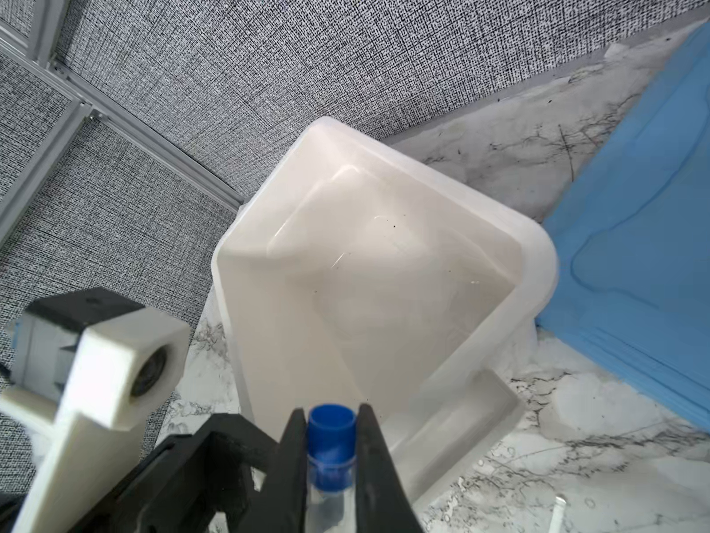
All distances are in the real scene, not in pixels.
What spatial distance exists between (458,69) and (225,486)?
53.9 cm

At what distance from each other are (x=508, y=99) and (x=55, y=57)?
813 mm

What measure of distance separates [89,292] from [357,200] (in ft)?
1.228

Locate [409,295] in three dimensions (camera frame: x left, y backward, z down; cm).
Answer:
(-6.8, -39.5, 3.4)

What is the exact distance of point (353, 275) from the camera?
0.461m

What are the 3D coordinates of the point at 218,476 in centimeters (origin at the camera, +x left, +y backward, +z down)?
(7.3, -15.6, 10.5)

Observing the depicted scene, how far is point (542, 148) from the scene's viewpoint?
375mm

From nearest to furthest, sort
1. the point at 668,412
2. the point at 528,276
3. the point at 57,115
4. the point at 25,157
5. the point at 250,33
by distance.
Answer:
1. the point at 528,276
2. the point at 668,412
3. the point at 250,33
4. the point at 25,157
5. the point at 57,115

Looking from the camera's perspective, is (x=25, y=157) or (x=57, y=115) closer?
(x=25, y=157)

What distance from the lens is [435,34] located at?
0.423 m

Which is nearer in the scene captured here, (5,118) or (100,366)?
(100,366)

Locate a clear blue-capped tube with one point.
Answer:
(330, 434)

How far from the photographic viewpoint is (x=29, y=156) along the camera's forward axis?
0.506 m

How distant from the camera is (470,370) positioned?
16.2cm

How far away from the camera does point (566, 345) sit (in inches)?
11.38

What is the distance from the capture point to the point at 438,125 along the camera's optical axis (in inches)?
19.20

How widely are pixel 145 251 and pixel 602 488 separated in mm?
828

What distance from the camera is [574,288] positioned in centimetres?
29.0
